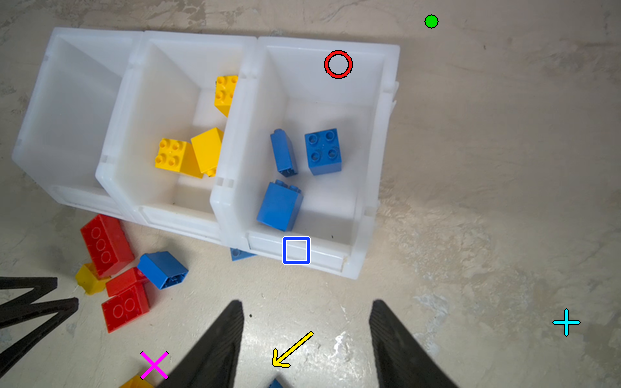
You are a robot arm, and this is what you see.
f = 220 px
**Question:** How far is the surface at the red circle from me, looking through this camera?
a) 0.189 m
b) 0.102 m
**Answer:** a

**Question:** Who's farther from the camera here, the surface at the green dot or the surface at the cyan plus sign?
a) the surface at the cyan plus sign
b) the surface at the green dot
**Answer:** b

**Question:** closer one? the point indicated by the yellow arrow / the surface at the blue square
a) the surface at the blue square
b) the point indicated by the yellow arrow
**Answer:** a

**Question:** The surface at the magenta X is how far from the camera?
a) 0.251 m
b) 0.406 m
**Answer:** a

